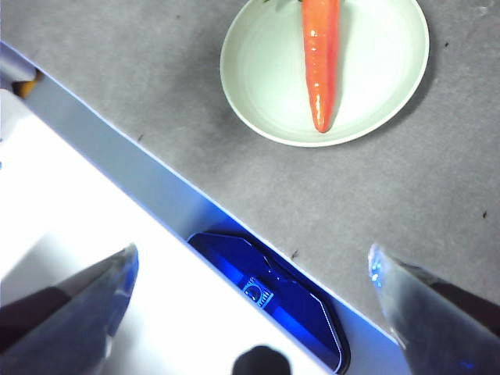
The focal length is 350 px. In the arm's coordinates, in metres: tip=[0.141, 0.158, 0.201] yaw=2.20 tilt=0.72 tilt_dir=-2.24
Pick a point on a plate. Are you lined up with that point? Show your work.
Plate: at (384, 33)
Spot straight below the gripper: (303, 281)
Gap right in the image ≈ 0.089 m
Gap up in the image ≈ 0.239 m
Image right, in the arm's axes = (cos(yaw), sin(yaw)) = (cos(2.20), sin(2.20)) = (-0.589, 0.808)
Image up, in the arm's axes = (-sin(yaw), cos(yaw)) = (-0.808, -0.589)
Move = gap right × image right + gap up × image up = 0.089 × (-0.589, 0.808) + 0.239 × (-0.808, -0.589) = (-0.246, -0.069) m
Target = tip + move = (0.141, 0.158) + (-0.246, -0.069) = (-0.105, 0.089) m
Length of the move = √((-0.246)² + (-0.069)²) = 0.255 m
Lined up (within 0.02 m)? 0.255 ≥ 0.02, so no
